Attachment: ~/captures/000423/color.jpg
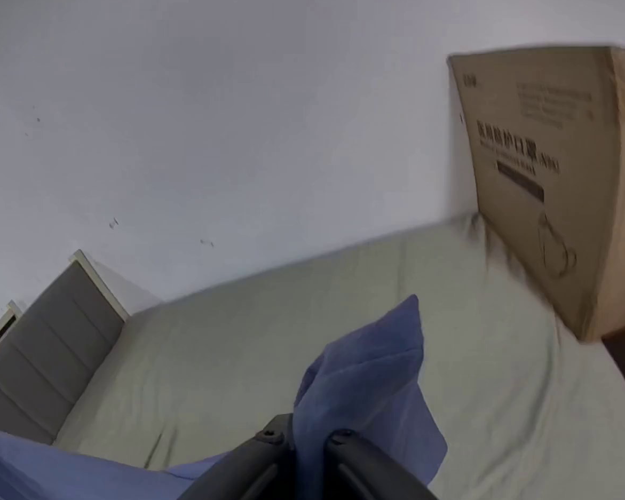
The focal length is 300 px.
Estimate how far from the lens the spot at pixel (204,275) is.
The distance from the camera to the spot at pixel (204,275) comes out to 109.5 centimetres.

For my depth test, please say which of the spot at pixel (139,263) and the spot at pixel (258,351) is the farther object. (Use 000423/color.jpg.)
Of the spot at pixel (139,263) and the spot at pixel (258,351), the camera is farther from the spot at pixel (139,263).

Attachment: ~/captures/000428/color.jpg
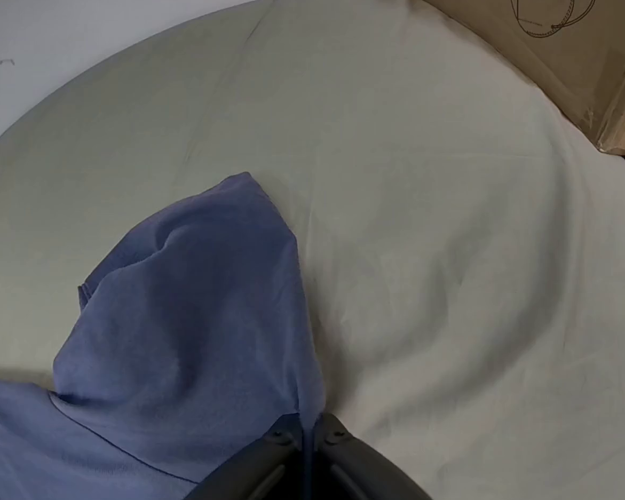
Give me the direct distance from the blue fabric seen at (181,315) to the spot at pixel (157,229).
The distance from the blue fabric seen at (181,315) to the spot at pixel (157,229) is 6.1 centimetres.

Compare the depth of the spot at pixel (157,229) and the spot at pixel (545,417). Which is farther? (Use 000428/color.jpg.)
Given the spot at pixel (157,229) and the spot at pixel (545,417), the farther one from the lens is the spot at pixel (157,229).

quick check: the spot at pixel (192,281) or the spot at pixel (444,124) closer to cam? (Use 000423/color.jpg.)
Checking the spot at pixel (192,281) against the spot at pixel (444,124), the one with less depth is the spot at pixel (444,124).

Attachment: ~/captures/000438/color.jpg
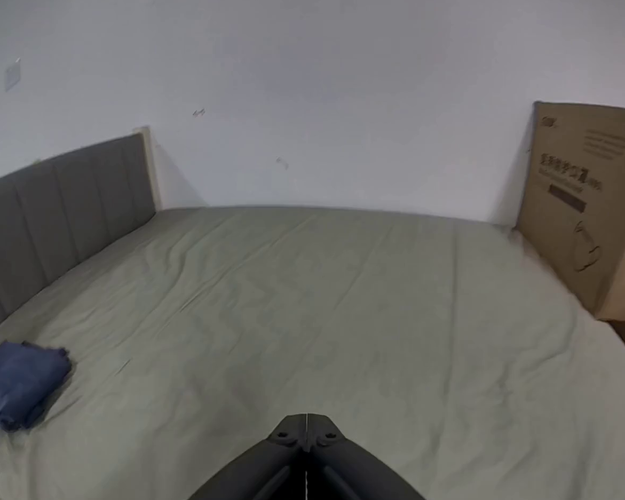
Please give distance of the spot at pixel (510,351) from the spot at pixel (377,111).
The spot at pixel (377,111) lies at a distance from the spot at pixel (510,351) of about 85.7 centimetres.

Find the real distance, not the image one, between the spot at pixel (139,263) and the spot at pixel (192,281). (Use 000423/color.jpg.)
The real-world distance between the spot at pixel (139,263) and the spot at pixel (192,281) is approximately 23.8 centimetres.

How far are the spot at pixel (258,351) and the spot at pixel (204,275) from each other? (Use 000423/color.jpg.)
Straight-line distance, the spot at pixel (258,351) to the spot at pixel (204,275): 50.5 centimetres.

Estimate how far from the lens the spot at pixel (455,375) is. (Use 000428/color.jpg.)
Relative to the camera, the spot at pixel (455,375) sits at a depth of 12.5 centimetres.

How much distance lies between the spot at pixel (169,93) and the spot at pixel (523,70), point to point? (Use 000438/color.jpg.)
Straight-line distance, the spot at pixel (169,93) to the spot at pixel (523,70): 132.8 centimetres.

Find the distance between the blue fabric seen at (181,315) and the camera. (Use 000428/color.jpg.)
The blue fabric seen at (181,315) lies at roughly 13.8 centimetres from the camera.

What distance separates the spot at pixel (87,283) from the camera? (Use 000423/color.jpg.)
The distance between the lens and the spot at pixel (87,283) is 104.3 centimetres.

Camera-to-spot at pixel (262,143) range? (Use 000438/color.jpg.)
Along the camera's viewing axis, the spot at pixel (262,143) is 109.7 centimetres out.

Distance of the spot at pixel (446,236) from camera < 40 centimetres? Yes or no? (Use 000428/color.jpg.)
Yes.

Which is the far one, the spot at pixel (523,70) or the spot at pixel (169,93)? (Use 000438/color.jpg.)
Of the spot at pixel (523,70) and the spot at pixel (169,93), the more remote from the camera is the spot at pixel (169,93).

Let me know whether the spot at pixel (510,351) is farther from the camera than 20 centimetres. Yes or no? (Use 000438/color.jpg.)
Yes.

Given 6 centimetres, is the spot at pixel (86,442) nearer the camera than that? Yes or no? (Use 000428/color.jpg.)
No.

